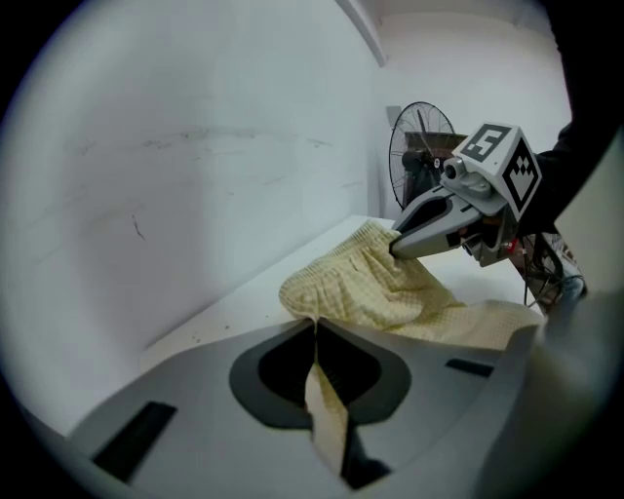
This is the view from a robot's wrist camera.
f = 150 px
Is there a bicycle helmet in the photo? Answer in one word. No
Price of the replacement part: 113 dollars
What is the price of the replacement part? The replacement part costs 113 dollars.
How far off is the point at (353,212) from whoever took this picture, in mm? ~711 millimeters
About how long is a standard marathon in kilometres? About 42 kilometres
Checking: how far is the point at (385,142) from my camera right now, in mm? ~1005 millimeters
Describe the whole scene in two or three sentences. Two grippers are handling a pale yellow checked cloth on a white surface beside a white wall. The gripper on the right has black-and-white square markers mounted on it. A black fan stands in the background.
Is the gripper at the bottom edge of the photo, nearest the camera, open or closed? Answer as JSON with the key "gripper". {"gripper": "closed"}
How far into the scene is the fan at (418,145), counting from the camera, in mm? ~721 millimeters
